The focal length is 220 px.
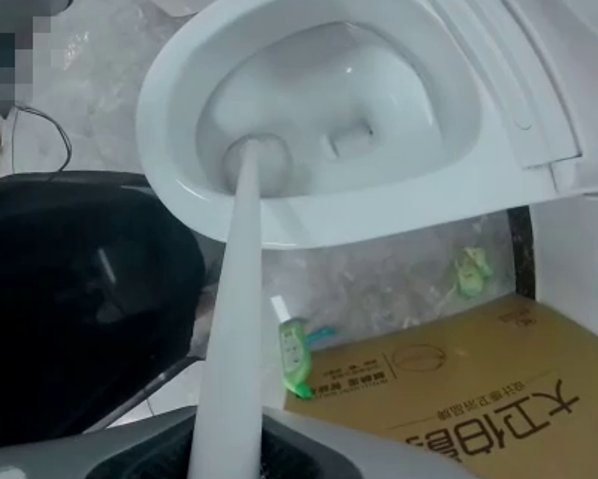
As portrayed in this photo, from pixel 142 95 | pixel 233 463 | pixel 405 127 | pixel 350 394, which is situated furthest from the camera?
pixel 350 394

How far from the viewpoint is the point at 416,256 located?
0.657 metres

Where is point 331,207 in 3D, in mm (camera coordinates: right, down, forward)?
(32, -32, 236)

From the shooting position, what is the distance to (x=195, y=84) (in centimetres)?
25.9

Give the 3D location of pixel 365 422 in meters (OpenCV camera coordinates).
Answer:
(0.151, 0.335, 0.357)

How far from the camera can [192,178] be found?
9.71 inches

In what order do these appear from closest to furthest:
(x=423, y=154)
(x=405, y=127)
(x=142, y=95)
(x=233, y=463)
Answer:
1. (x=233, y=463)
2. (x=142, y=95)
3. (x=423, y=154)
4. (x=405, y=127)

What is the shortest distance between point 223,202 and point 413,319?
670 mm

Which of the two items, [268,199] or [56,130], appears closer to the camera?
[268,199]

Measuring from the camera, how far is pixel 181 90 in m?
0.246

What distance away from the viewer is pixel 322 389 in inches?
19.40

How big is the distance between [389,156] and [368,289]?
1.237 feet

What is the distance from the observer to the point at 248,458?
51mm

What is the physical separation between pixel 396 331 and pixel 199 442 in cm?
72.6

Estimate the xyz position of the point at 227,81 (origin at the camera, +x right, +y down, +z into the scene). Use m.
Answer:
(-0.091, -0.244, 0.315)

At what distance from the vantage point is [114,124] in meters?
0.652

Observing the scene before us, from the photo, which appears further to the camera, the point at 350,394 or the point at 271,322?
the point at 271,322

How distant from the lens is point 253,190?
0.637 ft

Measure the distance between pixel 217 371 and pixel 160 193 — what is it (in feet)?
0.771

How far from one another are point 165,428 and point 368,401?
494mm

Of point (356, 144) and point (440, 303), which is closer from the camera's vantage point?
point (356, 144)

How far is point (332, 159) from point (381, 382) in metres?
0.499

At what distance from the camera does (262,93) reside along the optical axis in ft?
1.209
